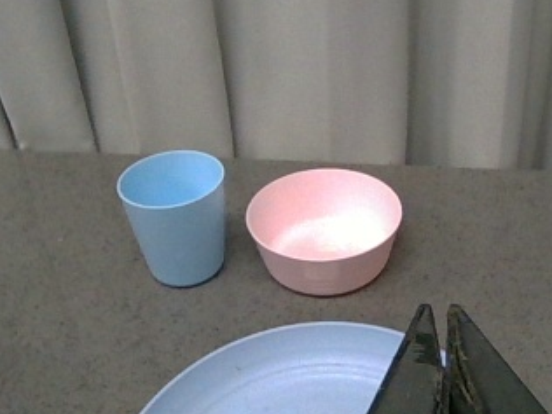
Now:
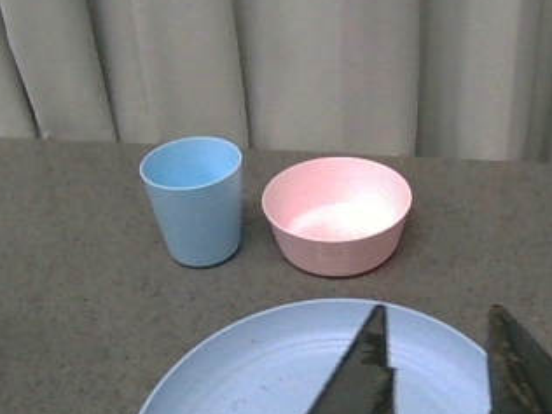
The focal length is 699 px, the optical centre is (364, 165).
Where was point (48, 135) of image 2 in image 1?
[24, 146]
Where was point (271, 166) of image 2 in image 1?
[256, 178]
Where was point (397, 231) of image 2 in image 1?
[387, 247]
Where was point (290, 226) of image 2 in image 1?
[275, 243]
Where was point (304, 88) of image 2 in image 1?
[290, 96]
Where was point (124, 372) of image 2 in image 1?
[102, 403]
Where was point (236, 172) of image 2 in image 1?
[218, 187]
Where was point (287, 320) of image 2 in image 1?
[272, 345]
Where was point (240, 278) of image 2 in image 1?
[224, 298]
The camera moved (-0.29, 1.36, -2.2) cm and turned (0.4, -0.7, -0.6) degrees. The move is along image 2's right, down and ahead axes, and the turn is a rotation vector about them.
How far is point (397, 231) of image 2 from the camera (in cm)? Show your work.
Same point in image 1: (387, 247)
Lens distortion: small
With the camera's turn undone = (387, 247) rotated by (-0.4, 0.7, 0.6) degrees = (395, 252)
Disparity in y = 252 − 231 = 21 px
Pixels from centre = 252 − 165 = 87 px
Depth = (focal length × move down − pixels from centre × move ahead) ÷ disparity = (699 × 1.36 − 87 × (-2.2)) ÷ 21 = (950.64 − (-191.4)) ÷ 21 = 1142.04 ÷ 21 = 54.4 cm
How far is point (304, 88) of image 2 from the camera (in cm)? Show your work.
Same point in image 1: (290, 96)
Lens distortion: small
With the camera's turn undone = (290, 96) rotated by (-0.4, 0.7, 0.6) degrees = (299, 100)
Disparity in y = 100 − 88 = 12 px
Pixels from centre = 100 − 165 = -65 px
Depth = (focal length × move down − pixels from centre × move ahead) ÷ disparity = (699 × 1.36 − (-65) × (-2.2)) ÷ 12 = (950.64 − 143) ÷ 12 = 807.64 ÷ 12 = 67.3 cm
